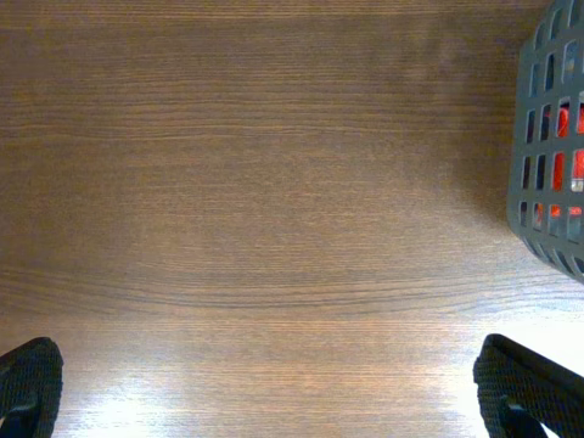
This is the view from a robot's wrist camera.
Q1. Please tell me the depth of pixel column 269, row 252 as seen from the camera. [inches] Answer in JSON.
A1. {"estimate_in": 15}

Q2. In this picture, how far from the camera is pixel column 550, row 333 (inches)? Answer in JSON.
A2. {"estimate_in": 15}

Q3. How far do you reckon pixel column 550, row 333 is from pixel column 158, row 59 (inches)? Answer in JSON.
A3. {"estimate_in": 18}

